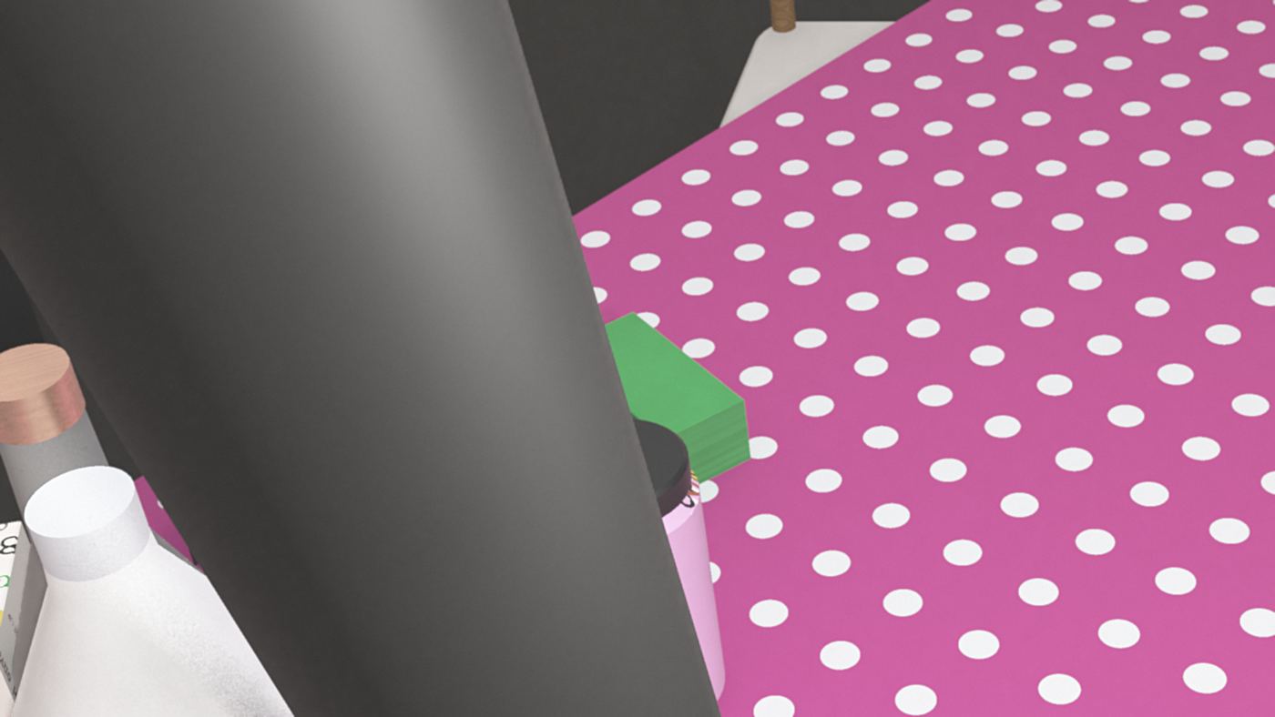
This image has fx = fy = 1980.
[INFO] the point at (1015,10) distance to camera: 138 centimeters.
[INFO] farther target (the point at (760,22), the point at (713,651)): The point at (760,22).
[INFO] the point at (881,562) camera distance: 94 centimeters.
